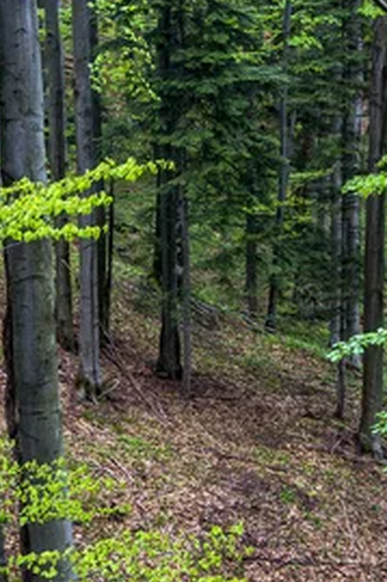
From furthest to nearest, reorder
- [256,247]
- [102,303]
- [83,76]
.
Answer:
[256,247] > [102,303] > [83,76]

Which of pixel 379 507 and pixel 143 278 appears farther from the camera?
pixel 143 278

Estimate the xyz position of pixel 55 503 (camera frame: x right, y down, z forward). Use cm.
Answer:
(-89, 136, 634)

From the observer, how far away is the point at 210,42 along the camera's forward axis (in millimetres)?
16515

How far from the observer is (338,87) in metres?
19.3

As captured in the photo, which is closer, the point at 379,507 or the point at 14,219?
the point at 14,219

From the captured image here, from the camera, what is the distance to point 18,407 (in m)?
6.97

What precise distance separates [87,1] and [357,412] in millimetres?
9294

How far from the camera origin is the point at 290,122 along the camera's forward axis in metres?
23.9

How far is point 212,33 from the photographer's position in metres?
16.4

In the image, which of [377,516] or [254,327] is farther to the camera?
[254,327]

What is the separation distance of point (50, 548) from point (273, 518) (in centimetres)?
850

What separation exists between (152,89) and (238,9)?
2030 millimetres

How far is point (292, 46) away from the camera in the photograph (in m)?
22.2

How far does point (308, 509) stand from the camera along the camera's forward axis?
50.2ft

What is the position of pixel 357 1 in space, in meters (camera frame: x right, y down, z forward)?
(3.05, -5.33, 18.52)

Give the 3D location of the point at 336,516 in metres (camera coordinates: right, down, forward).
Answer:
(2.27, 3.58, 15.39)

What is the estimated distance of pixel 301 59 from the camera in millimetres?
21130

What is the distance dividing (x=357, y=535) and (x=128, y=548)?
9659 mm

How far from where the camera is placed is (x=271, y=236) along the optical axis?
62.9ft

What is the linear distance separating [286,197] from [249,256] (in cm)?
225

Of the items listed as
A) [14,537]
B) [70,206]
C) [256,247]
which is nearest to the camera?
[70,206]

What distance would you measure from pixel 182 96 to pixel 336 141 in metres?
4.83
